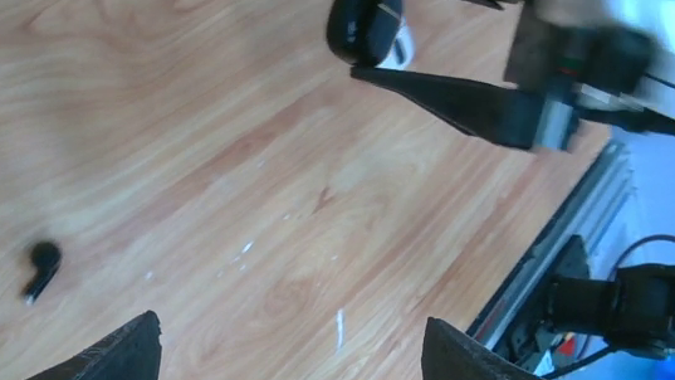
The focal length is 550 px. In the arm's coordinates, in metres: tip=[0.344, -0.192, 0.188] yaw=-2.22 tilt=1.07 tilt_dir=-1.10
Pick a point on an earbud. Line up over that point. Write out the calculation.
Earbud: pixel (42, 264)
Spot straight below the gripper: (81, 297)
Offset right in the picture: about -0.020 m
Offset up in the picture: about 0.017 m
Picture right, in the arm's axes = (cos(yaw), sin(yaw)) = (cos(-2.22), sin(-2.22)) = (-0.605, -0.797)
Picture up, in the arm's axes = (-sin(yaw), cos(yaw)) = (0.797, -0.605)
Move = offset right * picture right + offset up * picture up = -0.020 * (-0.605, -0.797) + 0.017 * (0.797, -0.605) = (0.026, 0.006) m
Target = tip + move = (0.344, -0.192) + (0.026, 0.006) = (0.370, -0.186) m
Distance to move = sqrt(0.026^2 + 0.006^2) = 0.027 m
Lined up to begin with (within 0.02 m)? 0.027 >= 0.02, so no
